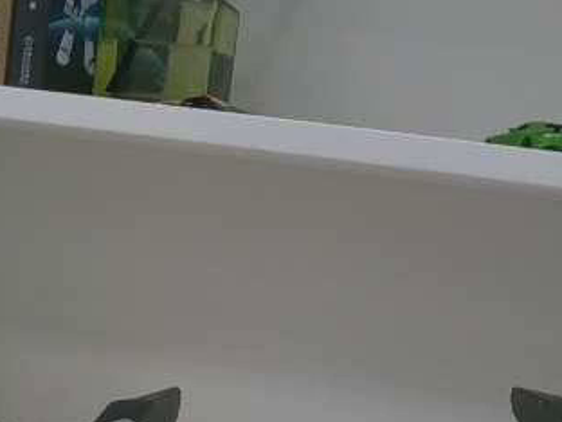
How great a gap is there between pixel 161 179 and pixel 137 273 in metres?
0.088

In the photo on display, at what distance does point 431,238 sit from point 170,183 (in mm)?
235

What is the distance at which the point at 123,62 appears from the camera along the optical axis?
1.695 feet

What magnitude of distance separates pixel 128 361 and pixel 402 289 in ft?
0.844

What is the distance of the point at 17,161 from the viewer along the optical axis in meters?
0.664

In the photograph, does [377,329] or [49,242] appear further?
[49,242]

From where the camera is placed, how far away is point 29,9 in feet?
1.509

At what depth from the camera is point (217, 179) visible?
630 mm

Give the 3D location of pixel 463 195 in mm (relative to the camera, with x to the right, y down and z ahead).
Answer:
(155, -13, 593)

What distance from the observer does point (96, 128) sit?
39.7 cm

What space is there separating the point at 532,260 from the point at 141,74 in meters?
0.347

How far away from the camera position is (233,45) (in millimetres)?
527

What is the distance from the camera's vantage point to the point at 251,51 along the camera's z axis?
0.626 meters

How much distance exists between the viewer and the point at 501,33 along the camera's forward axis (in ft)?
1.919

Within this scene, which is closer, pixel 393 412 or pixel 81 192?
pixel 393 412

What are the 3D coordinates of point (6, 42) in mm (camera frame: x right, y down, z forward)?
(-176, -108, 463)

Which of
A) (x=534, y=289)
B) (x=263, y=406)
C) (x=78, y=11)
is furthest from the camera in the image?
(x=263, y=406)
